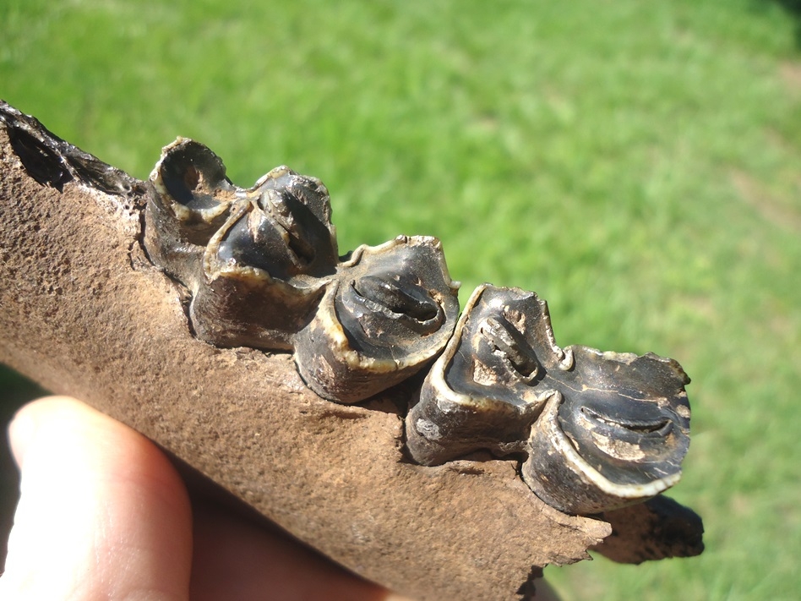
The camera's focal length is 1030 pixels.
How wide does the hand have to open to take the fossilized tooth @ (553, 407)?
Probably around 0.6 inches.
